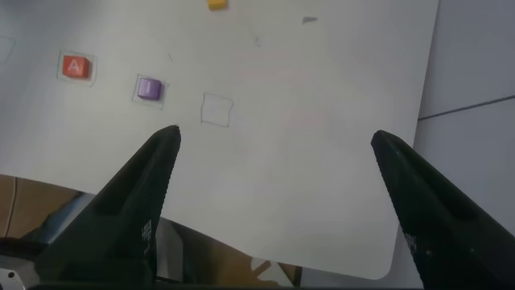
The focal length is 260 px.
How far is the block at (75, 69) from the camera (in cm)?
39.0
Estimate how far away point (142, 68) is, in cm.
42.3
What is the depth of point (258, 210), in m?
0.436
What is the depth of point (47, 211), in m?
0.991
